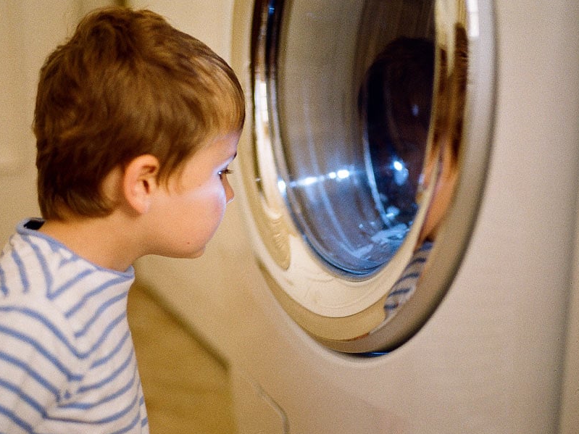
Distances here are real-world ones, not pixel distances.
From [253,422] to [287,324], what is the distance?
0.24m

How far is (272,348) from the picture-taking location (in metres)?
0.82

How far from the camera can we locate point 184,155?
2.01ft

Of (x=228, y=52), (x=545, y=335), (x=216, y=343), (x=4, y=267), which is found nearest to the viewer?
(x=545, y=335)

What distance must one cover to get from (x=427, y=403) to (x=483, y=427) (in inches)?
2.3

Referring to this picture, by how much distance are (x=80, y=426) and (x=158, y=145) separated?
0.28m

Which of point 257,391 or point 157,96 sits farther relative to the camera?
point 257,391

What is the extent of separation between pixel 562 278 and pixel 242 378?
59 cm

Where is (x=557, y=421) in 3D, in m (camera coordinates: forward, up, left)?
(0.49, -0.16, -0.21)

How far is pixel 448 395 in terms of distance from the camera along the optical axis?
0.54 metres

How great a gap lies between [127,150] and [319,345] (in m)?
0.31

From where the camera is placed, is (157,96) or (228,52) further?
(228,52)

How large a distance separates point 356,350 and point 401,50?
374 mm

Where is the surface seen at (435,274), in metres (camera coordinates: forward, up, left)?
(0.53, -0.05, -0.12)

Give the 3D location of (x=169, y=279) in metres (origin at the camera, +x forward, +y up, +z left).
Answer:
(1.70, -0.17, 0.32)

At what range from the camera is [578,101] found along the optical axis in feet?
1.45

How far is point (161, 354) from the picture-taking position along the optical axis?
1462mm

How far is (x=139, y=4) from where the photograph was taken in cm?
167

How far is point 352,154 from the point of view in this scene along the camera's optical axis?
0.83 metres

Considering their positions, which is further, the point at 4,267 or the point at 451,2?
the point at 4,267

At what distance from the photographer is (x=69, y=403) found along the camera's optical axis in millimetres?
579

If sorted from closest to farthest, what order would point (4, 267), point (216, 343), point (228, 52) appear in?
point (4, 267), point (228, 52), point (216, 343)

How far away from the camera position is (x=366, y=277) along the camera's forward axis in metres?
0.64
